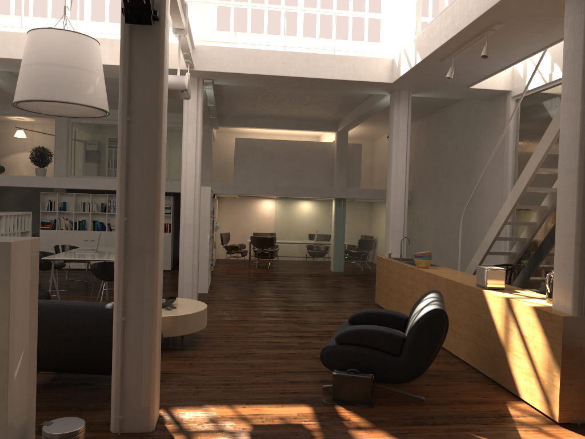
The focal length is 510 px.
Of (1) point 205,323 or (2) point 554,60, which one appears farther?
(2) point 554,60

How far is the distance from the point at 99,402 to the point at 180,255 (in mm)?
5670

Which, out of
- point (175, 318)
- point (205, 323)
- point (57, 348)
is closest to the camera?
point (57, 348)

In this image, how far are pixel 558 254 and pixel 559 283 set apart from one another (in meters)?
0.33

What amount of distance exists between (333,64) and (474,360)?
656 centimetres

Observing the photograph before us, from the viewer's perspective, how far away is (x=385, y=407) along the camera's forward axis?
5736 mm

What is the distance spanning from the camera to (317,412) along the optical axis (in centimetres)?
553

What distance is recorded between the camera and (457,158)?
14.0m

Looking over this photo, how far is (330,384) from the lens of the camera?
6216 mm

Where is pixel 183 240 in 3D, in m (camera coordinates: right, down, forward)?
(-2.39, 0.47, 11.14)

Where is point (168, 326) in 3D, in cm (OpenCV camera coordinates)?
(-183, 159, 751)

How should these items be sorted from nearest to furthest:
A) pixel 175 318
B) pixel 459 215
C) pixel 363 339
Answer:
1. pixel 363 339
2. pixel 175 318
3. pixel 459 215

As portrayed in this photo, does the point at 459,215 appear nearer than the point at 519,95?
No

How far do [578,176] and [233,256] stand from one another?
15828mm

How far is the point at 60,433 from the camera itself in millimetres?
3816

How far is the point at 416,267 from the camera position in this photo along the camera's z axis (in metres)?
9.63

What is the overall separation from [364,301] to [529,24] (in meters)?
7.20

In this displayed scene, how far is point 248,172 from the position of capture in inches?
715

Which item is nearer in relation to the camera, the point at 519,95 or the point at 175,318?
the point at 175,318

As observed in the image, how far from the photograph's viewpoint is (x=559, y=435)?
5.13 metres

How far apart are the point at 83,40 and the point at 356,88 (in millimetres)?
6045

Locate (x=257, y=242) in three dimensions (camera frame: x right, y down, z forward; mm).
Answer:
(-1272, 838, 18343)

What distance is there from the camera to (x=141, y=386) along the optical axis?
16.0 feet
